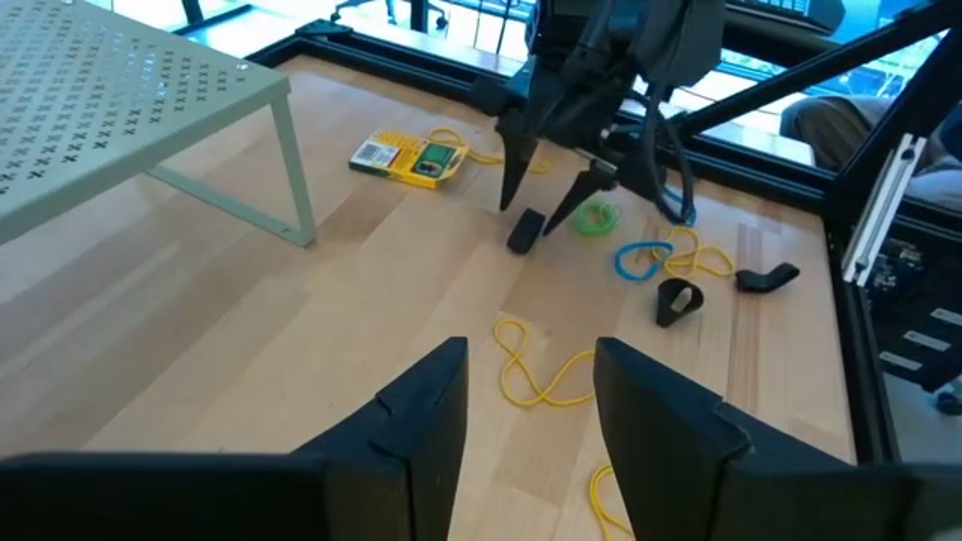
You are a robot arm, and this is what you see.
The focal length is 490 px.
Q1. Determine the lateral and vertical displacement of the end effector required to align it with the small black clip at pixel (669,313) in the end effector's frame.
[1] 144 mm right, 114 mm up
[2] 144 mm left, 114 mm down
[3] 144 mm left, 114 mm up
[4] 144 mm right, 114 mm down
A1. 4

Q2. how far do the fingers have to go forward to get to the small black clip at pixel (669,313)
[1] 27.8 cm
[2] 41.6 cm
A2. 1

